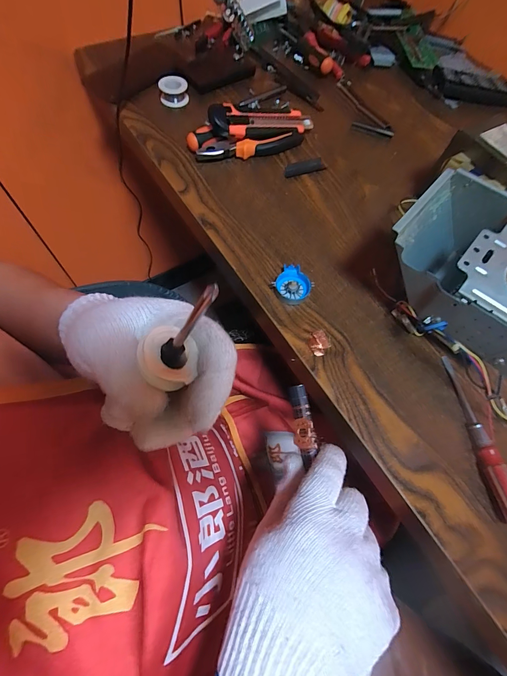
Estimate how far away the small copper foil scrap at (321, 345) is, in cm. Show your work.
Opposite edges: (319, 329), (319, 357)
True size ≈ 2.9 cm
Size in the image = 357 − 329 = 28 px
Focal length ≈ 310 px
Depth = focal length × true size / size in the image = 310 × 2.9 / 28 = 32.1 cm
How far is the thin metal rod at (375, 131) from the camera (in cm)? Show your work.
Opposite edges: (351, 125), (393, 135)
True size ≈ 6.8 cm
Size in the image = √((393 − 351)² + (135 − 125)²) = 43 px
Depth = focal length × true size / size in the image = 310 × 6.8 / 43 = 49.0 cm
